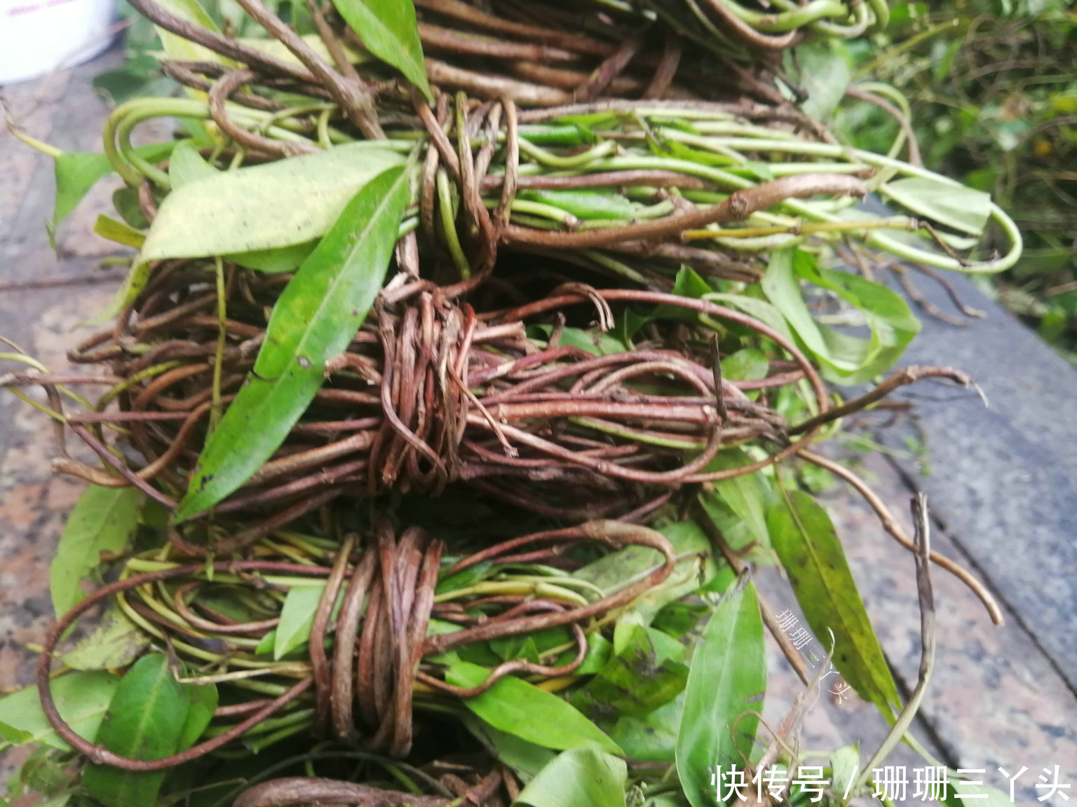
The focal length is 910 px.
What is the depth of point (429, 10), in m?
0.258
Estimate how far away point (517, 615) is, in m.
0.232
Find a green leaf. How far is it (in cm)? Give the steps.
Position in the image: (303, 337)
Edges: (186, 518), (403, 166)
Size in pixels = √((403 - 186)² + (518 - 166)²) = 414 px
True size ≈ 9.1 cm
Distance = focal length · true size / size in pixels = 910 · 9.1 / 414 = 20.0 cm
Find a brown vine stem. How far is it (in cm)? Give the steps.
Position in the image: (924, 639)
Edges: (857, 790), (926, 497)
Size in pixels = √((926 - 857)² + (790 - 497)²) = 301 px
True size ≈ 6.6 cm
Distance = focal length · true size / size in pixels = 910 · 6.6 / 301 = 20.0 cm
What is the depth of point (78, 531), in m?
0.254
